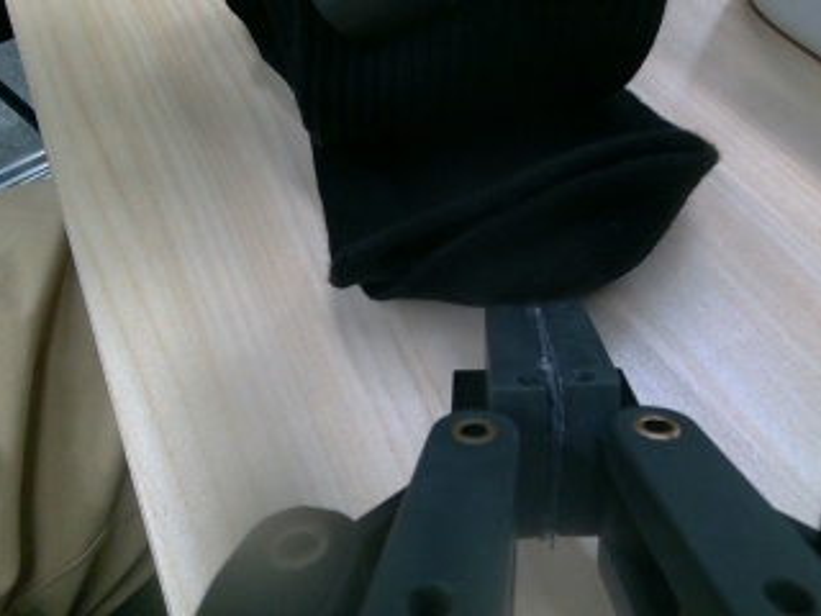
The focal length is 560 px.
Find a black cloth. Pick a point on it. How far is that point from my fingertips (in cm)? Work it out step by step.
Where the fingertips would meet: pixel (525, 340), depth ≈ 11.2 cm
Black cloth: pixel (442, 91), depth ≈ 10.7 cm
Forward = object depth - fingertip depth = 10.7 - 11.2 = -0.5 cm
Right of the fingertips ≈ -1.6 cm
Down from the fingertips ≈ -4.8 cm
Distance = sqrt(forward^2 + right^2 + down^2) = sqrt((-0.5)^2 + (-1.6)^2 + (-4.8)^2) = 5.1 cm
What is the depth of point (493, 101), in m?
0.112
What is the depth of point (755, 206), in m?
0.128
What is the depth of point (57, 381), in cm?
22.0
